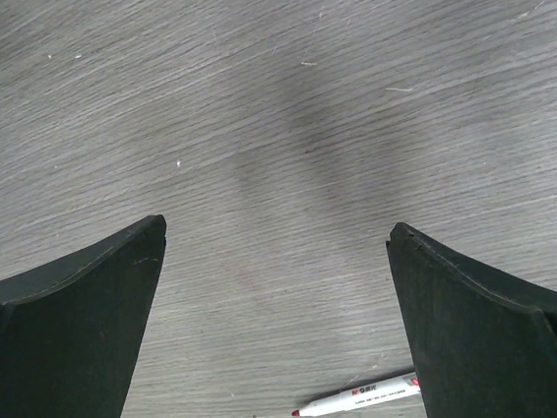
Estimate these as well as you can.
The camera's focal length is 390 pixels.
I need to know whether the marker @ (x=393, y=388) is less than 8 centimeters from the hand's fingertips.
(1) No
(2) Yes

1

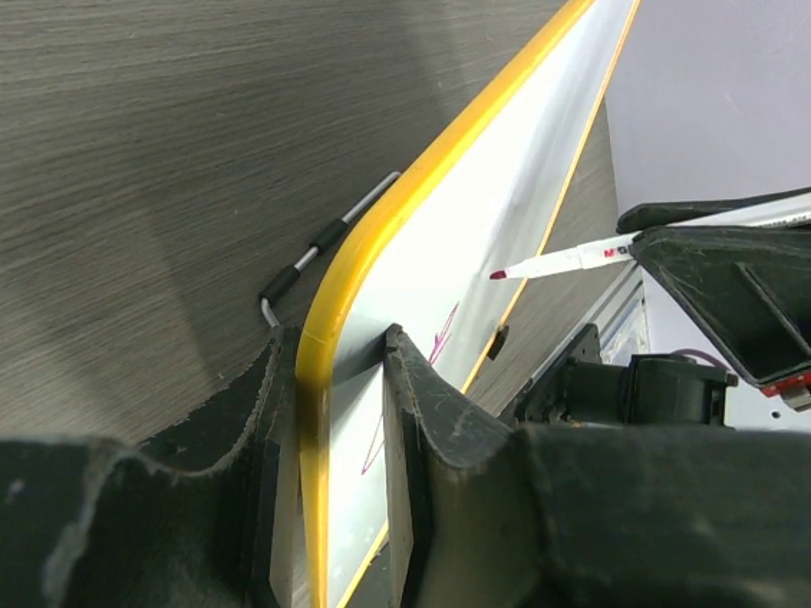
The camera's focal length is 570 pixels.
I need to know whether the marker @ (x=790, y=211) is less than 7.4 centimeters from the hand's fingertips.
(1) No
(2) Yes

1

